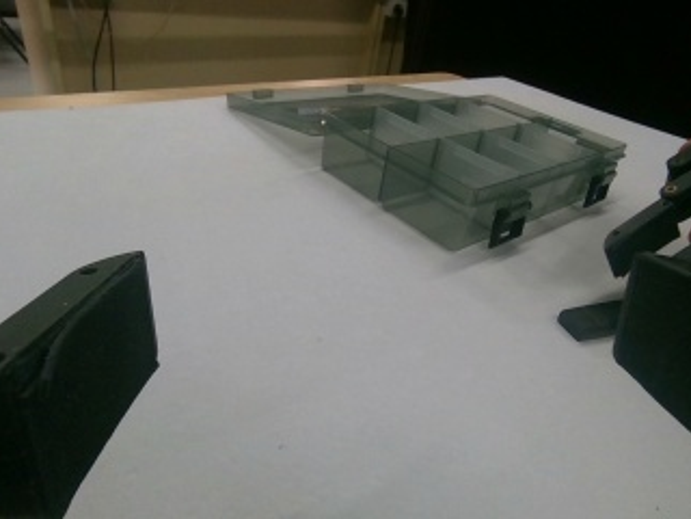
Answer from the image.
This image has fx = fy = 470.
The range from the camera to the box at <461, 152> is 0.300 meters.
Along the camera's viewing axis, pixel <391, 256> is 0.260 meters out.
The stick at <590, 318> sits 0.233 meters from the camera.
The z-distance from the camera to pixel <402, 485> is 0.149 meters.
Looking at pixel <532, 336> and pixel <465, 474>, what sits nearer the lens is pixel <465, 474>.
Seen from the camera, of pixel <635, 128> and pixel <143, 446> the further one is pixel <635, 128>.
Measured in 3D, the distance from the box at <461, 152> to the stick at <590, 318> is 0.127 meters.
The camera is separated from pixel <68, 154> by 0.302 meters.
